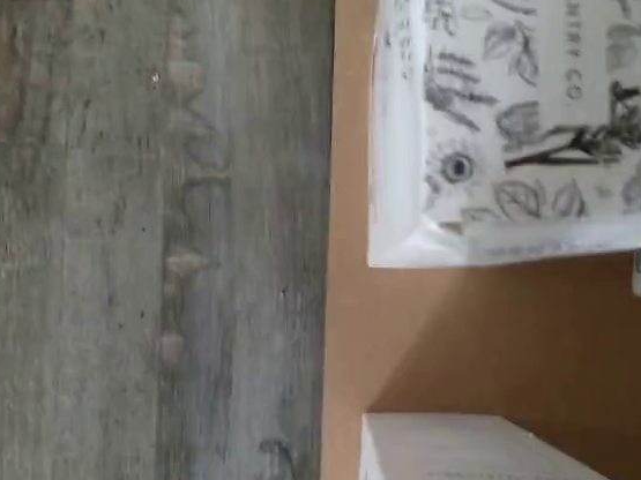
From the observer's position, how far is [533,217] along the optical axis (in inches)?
5.72

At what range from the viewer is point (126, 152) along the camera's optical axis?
40.4 centimetres

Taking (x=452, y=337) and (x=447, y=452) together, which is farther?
(x=452, y=337)

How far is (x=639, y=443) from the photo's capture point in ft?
1.06

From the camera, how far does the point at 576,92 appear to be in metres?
0.15

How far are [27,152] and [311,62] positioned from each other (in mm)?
169

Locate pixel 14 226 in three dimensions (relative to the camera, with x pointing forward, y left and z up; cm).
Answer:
(39.8, 17.1, 0.7)

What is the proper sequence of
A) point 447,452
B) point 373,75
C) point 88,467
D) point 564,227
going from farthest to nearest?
point 88,467, point 373,75, point 447,452, point 564,227

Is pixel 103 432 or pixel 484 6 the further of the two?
pixel 103 432

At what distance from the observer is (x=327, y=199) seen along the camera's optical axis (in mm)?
405

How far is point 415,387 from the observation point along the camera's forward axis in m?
0.33

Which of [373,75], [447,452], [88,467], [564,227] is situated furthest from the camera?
[88,467]

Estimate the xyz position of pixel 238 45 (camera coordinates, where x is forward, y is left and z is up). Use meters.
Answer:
(0.412, 0.048, 0.113)

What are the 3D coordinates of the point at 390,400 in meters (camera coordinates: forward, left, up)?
(0.325, -0.033, -0.076)

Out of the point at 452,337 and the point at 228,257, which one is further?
the point at 228,257

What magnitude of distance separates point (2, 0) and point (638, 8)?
37.2cm

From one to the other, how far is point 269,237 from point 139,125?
0.322ft

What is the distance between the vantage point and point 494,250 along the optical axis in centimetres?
16.9

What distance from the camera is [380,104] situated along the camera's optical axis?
0.25 meters

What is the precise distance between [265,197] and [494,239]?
0.851ft

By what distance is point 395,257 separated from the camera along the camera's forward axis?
0.26m

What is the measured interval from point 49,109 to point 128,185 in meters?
0.06

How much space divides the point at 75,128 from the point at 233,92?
0.09 metres
